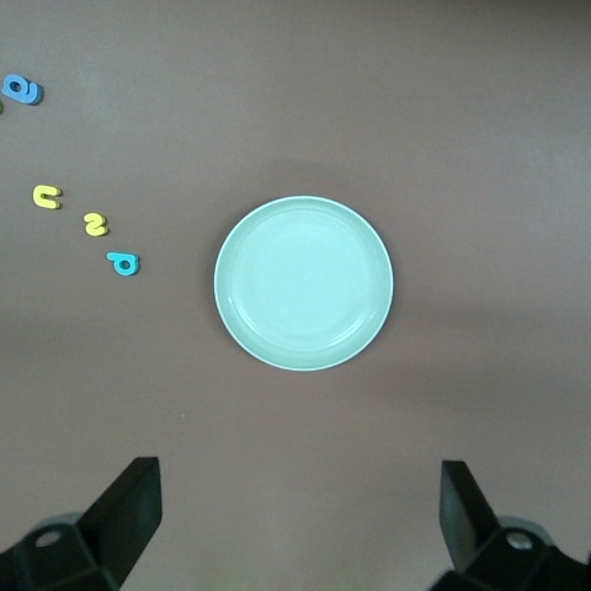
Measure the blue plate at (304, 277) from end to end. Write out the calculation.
Real size ≈ 19.7 cm
Opposite edges: (214, 283), (392, 283)
Size in pixels = 392 − 214 = 178 px
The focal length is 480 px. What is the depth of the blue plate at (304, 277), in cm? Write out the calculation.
Depth = focal length × real size / size in pixels = 480 × 19.7 / 178 = 53.1 cm
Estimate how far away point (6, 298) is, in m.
0.540
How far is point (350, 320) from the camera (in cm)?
56.0
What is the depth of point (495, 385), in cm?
59.2
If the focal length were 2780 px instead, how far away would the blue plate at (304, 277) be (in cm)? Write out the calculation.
Depth = focal length × real size / size in pixels = 2780 × 19.7 / 178 = 307.7 cm
